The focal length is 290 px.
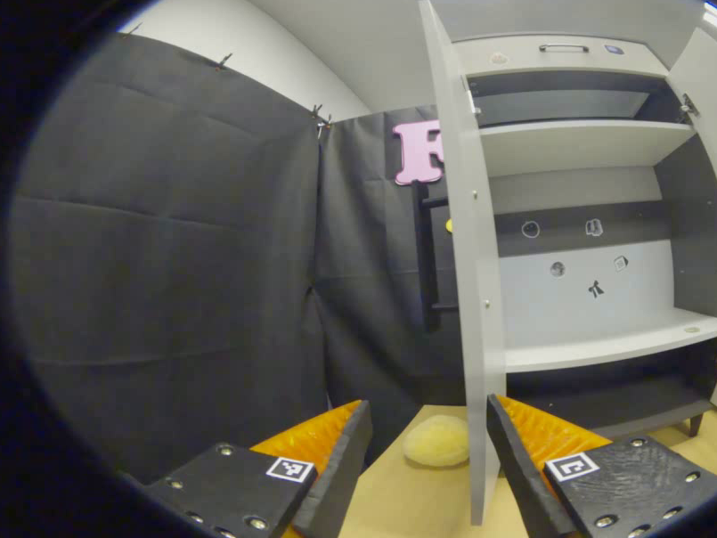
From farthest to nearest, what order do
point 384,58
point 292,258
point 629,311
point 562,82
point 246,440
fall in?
1. point 384,58
2. point 292,258
3. point 246,440
4. point 629,311
5. point 562,82

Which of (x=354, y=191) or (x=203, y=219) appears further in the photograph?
(x=354, y=191)

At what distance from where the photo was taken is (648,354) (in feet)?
1.36

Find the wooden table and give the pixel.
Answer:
(411, 520)

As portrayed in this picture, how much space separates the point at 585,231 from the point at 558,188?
14.6 centimetres

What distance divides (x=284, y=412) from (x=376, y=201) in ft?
2.96

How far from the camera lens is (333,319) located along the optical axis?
1.07 m

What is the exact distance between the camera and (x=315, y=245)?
3.672ft

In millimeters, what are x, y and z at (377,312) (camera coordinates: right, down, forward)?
(63, 174, 1000)

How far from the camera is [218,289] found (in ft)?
2.46

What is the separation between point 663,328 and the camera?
1.039 ft

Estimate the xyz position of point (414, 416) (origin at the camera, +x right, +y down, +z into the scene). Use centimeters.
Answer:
(17.7, 63.9, 93.7)

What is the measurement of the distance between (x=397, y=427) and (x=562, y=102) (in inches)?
52.84

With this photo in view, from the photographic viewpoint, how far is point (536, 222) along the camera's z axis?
0.60 meters

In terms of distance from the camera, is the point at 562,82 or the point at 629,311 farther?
the point at 629,311

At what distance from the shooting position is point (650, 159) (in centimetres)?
36.5

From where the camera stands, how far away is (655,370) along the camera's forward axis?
0.39 m

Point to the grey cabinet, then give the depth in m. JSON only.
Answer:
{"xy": [590, 147], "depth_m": 0.395}

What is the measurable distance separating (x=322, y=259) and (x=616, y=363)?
1.06m
